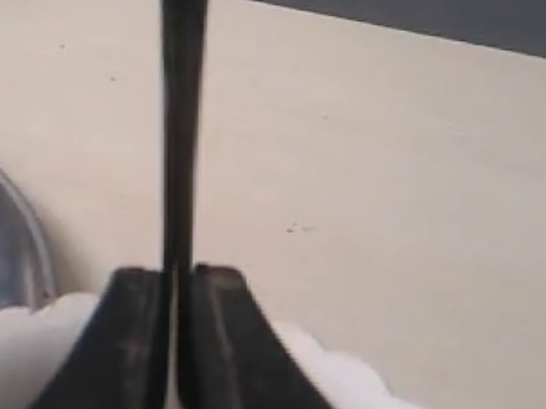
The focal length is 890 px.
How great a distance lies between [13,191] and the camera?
312mm

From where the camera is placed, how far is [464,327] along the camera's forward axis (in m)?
0.302

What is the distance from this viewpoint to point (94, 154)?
35.3 centimetres

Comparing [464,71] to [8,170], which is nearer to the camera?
[8,170]

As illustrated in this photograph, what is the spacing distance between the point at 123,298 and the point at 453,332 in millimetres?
210

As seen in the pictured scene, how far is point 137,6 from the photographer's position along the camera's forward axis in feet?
1.469

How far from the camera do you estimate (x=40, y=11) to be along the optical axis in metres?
0.437

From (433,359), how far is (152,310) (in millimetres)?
201

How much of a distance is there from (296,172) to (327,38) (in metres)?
0.109

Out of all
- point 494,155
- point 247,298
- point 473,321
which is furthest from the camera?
point 494,155

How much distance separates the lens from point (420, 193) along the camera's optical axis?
1.153ft

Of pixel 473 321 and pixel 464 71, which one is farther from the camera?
pixel 464 71

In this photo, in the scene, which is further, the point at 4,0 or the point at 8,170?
the point at 4,0

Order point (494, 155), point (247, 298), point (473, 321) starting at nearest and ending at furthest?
point (247, 298), point (473, 321), point (494, 155)

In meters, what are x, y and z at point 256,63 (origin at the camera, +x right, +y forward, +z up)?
(-0.007, 0.414, 0.066)

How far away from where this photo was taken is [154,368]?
0.093 m

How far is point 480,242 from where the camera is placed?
333 mm

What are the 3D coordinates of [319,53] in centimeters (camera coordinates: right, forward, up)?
(2.3, 42.6, 7.3)

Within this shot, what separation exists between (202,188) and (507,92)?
0.504ft

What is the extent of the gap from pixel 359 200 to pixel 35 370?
188mm

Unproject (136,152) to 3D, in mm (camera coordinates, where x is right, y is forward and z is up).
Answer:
(-55, 356, 21)

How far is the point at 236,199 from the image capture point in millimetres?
340

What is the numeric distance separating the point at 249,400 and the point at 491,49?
382 mm
